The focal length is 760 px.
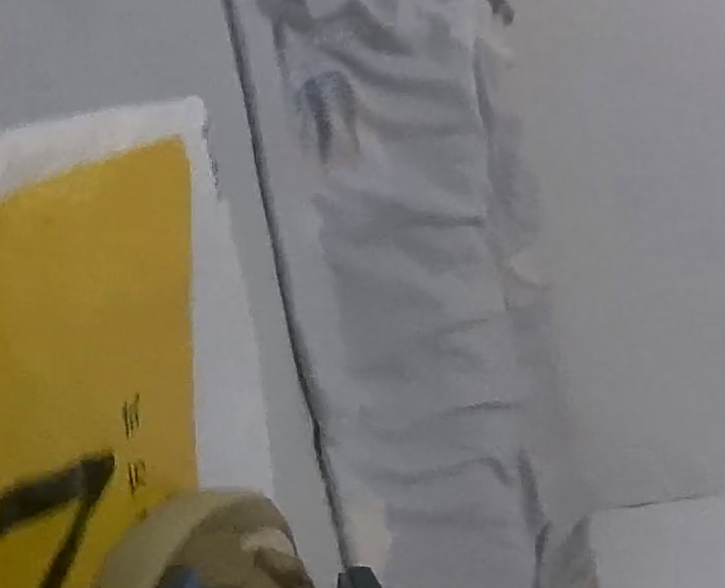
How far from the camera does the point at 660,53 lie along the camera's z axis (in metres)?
1.254

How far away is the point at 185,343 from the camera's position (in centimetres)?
28.5

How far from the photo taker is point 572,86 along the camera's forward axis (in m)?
1.279

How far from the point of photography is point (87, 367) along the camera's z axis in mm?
204

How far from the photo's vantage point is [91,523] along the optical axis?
0.217m

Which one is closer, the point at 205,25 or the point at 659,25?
the point at 205,25

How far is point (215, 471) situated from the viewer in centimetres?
32.1

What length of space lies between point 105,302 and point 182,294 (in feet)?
0.216

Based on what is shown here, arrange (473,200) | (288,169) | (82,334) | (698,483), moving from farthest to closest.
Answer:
(698,483)
(473,200)
(288,169)
(82,334)

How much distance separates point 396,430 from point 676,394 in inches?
36.68

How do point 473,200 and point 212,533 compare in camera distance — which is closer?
point 212,533

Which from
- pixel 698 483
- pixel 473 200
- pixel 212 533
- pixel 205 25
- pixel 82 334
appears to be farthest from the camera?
pixel 698 483

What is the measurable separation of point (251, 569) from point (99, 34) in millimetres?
202

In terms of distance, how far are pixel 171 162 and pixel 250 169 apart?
0.772 ft

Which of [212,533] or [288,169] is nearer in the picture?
[212,533]

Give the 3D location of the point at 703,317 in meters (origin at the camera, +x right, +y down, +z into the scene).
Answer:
(0.702, 0.029, 1.459)

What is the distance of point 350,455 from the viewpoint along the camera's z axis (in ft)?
2.514

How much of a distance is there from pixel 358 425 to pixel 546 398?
0.543 meters

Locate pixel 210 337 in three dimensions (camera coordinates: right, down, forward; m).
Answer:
(-0.063, 0.018, 0.312)

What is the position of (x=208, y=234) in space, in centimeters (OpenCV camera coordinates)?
(-6.1, -2.4, 30.2)

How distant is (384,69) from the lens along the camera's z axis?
29.23 inches

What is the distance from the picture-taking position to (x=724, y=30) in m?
1.230

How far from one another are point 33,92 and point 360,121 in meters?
0.547
